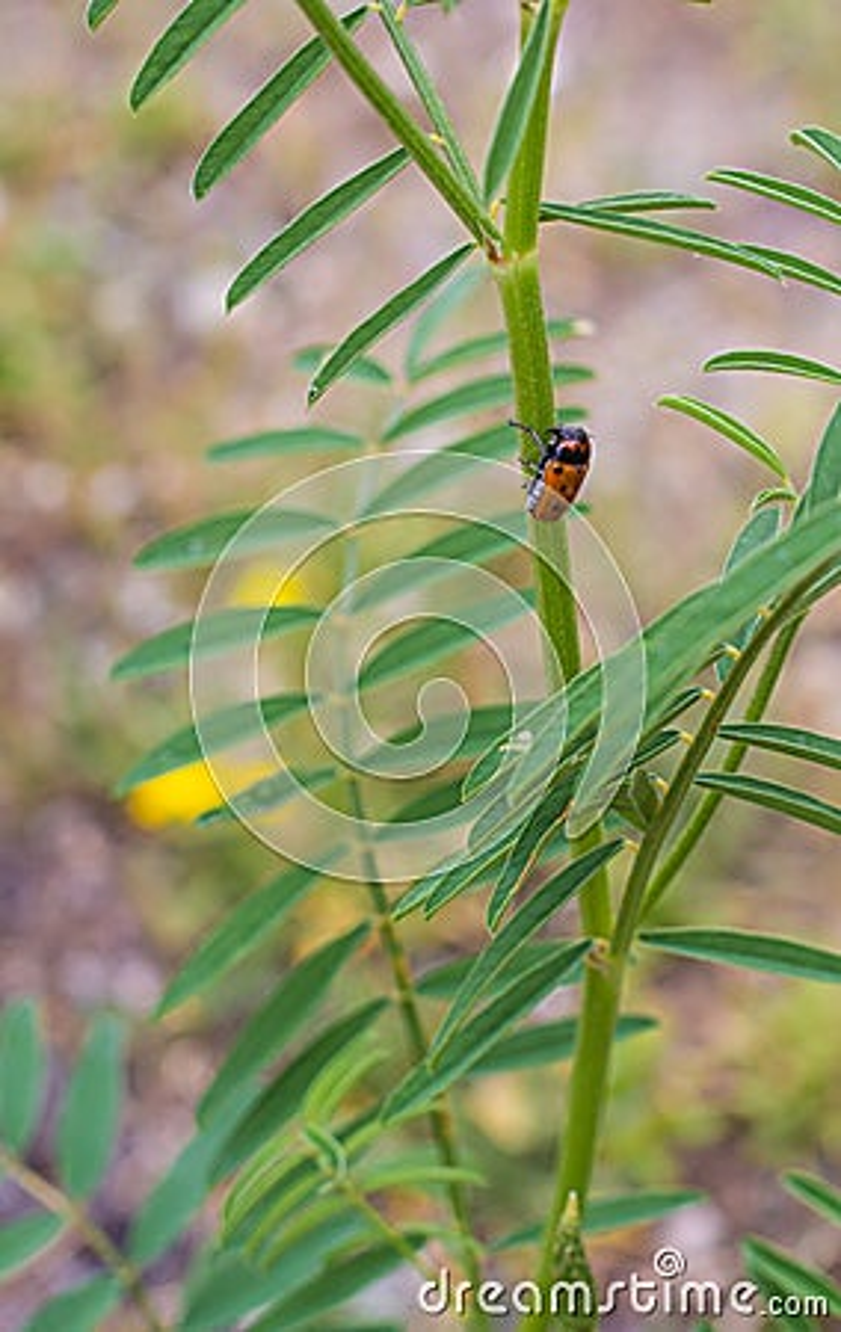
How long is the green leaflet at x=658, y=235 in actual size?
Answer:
2.0 cm
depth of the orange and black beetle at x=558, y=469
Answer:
25.0 cm
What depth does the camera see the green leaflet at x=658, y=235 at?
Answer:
24.2 cm
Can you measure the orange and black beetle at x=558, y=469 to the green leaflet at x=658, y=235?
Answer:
2.2 cm
